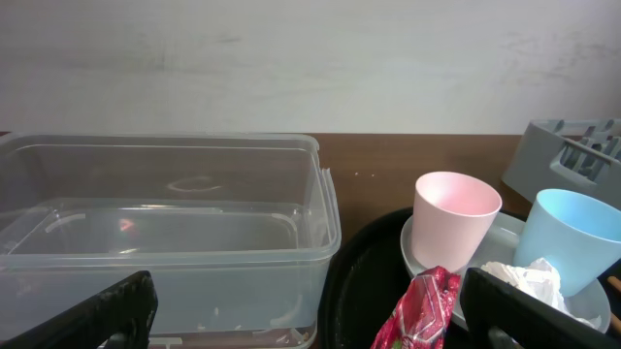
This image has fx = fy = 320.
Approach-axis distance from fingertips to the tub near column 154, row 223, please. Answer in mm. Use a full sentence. The along-axis distance from the fingertips to the tub near column 154, row 223 works out to 229 mm.
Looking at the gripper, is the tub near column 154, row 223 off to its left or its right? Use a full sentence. With respect to the fingers, the tub near column 154, row 223 is located on the left.
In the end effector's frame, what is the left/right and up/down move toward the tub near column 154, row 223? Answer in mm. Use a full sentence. The alignment correction needed for the tub near column 154, row 223 in the end effector's frame is 180 mm left and 137 mm down.
